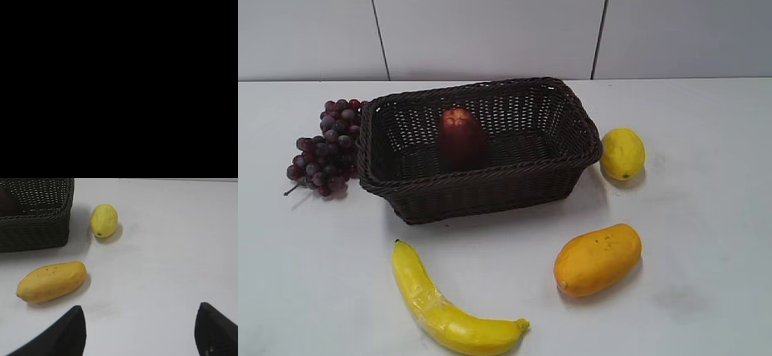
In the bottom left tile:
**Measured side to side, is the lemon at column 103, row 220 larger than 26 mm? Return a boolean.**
true

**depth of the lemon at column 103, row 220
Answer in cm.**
46.3 cm

